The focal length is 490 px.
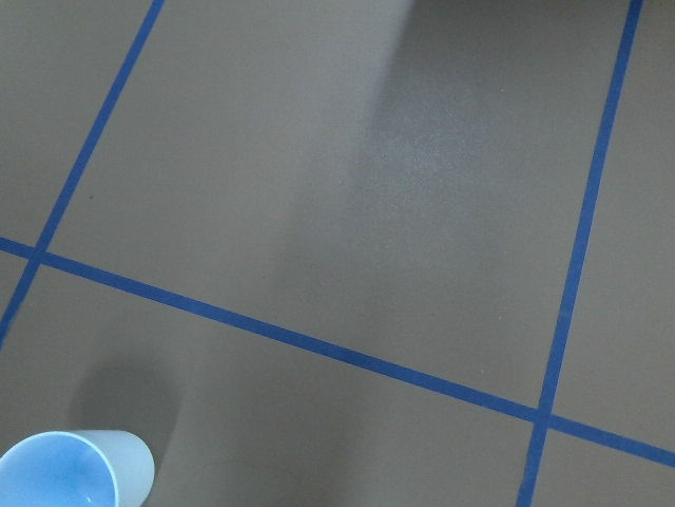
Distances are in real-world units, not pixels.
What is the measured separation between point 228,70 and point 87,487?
1.112 feet

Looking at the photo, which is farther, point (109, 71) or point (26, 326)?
point (109, 71)

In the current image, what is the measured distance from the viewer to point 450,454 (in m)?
0.35

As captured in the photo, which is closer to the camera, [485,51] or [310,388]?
[310,388]

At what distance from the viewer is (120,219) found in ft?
1.27

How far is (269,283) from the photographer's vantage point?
0.38 meters

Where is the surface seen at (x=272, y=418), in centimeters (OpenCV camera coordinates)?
(-4.7, 12.1, 35.4)

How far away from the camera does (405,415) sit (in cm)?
35.4

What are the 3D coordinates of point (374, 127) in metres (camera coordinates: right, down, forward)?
(0.031, -0.103, 0.402)

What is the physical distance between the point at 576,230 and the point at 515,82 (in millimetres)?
134

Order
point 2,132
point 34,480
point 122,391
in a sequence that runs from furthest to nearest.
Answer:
point 2,132 > point 122,391 > point 34,480

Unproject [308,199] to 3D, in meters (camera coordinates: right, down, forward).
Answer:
(-0.023, -0.042, 0.389)

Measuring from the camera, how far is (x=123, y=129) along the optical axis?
0.40m

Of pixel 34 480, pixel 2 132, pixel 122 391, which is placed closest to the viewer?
pixel 34 480

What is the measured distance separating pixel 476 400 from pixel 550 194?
172 millimetres

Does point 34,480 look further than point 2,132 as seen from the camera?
No

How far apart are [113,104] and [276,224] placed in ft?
0.57

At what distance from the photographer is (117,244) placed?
382 mm

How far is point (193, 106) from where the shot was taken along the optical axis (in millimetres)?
406

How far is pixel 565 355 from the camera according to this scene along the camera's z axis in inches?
14.29

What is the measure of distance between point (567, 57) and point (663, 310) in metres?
0.22

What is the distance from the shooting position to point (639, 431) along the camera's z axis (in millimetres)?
352

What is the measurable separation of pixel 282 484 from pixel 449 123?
30.7 cm
